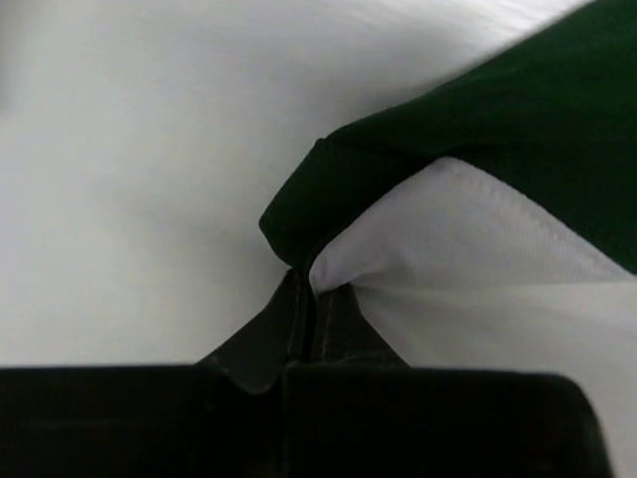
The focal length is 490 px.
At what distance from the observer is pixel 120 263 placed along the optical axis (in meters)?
0.162

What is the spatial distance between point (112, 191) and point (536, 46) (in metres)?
0.127

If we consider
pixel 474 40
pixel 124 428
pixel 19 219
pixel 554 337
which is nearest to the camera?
pixel 124 428

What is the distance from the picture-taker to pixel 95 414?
0.034m

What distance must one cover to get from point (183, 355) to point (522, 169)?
4.86 inches

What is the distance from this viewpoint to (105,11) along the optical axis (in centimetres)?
13.4

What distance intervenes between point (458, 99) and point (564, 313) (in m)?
0.070

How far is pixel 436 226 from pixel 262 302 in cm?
6.1

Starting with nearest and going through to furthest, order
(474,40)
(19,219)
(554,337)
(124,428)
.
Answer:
(124,428)
(474,40)
(554,337)
(19,219)

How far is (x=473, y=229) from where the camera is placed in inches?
5.10

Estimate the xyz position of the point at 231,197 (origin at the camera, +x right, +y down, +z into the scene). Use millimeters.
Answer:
(-26, -12, 147)

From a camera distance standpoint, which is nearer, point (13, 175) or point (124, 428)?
point (124, 428)

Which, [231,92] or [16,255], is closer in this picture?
[231,92]

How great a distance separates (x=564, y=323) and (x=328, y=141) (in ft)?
0.284

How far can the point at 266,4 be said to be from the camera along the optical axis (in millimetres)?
126

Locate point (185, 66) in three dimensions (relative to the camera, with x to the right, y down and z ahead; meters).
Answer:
(-0.037, -0.048, 0.136)

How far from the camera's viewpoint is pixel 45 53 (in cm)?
14.2

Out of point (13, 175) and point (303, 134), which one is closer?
point (303, 134)

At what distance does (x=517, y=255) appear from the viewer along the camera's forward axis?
0.130 metres

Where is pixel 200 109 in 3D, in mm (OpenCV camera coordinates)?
(-33, -37, 139)

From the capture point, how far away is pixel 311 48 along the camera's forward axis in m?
0.128

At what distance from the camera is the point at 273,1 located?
0.411 feet

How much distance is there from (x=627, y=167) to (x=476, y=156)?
0.119ft
